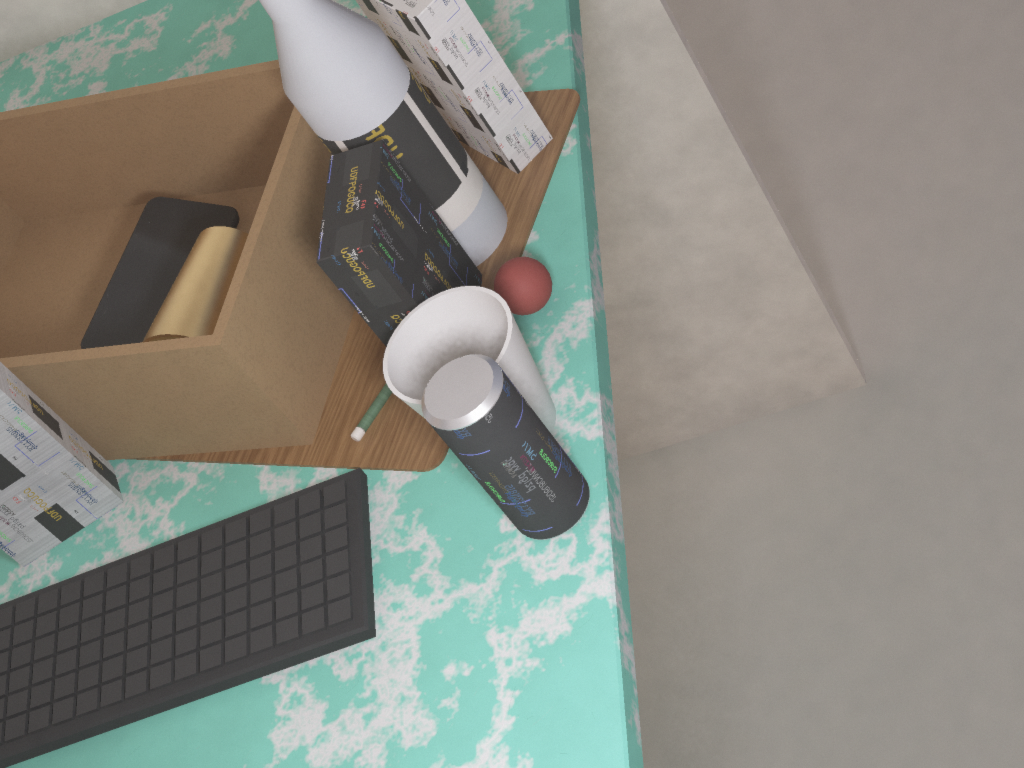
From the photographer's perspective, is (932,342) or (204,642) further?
(932,342)

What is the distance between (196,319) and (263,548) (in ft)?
0.591

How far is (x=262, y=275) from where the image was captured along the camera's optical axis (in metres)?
1.331

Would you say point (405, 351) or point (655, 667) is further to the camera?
point (655, 667)

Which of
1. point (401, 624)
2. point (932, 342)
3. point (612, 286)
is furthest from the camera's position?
point (932, 342)

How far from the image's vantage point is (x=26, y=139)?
61.92 inches

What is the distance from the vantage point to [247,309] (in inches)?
51.70

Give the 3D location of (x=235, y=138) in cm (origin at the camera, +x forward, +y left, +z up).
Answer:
(151.4, 21.2, 18.8)

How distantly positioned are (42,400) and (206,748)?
11.67 inches

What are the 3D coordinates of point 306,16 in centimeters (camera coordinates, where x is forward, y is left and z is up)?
(124.7, 13.0, 23.2)

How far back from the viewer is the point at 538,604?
120.4 cm

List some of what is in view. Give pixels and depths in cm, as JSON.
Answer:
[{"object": "keyboard", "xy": [187, 618], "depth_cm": 130.4}, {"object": "box", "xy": [385, 239], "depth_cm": 125.2}]

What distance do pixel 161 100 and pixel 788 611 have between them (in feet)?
3.192

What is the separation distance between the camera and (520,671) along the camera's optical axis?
1.181 meters

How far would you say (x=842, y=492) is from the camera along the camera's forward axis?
219.7 cm

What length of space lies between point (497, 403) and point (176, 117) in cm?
49.5

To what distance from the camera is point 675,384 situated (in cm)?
225.6

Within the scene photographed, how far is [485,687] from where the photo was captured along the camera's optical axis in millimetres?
1186
